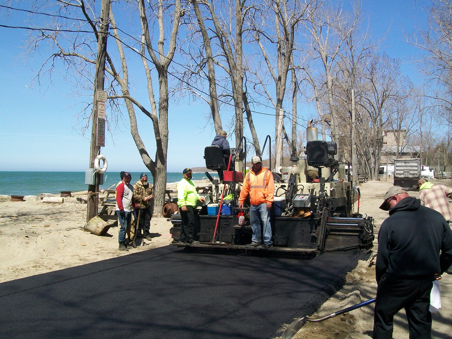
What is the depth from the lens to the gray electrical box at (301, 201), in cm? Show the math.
Edge pixels: (292, 200), (310, 200)
Physical size parallel to the image plane ≈ 34.8 cm
Apparent size = 310 - 292 = 18 px
Focal length ≈ 360 px
Depth = focal length * physical size / apparent size = 360 * 34.8 / 18 = 696.0 cm
